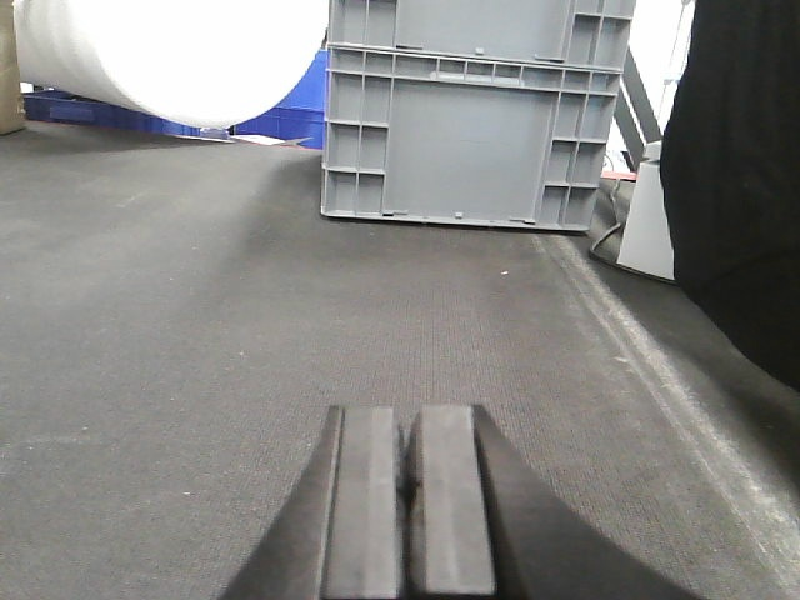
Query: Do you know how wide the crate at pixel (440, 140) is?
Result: 23.0 cm.
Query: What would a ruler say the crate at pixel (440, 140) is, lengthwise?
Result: 40.0 cm.
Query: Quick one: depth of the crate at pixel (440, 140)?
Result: 89.2 cm.
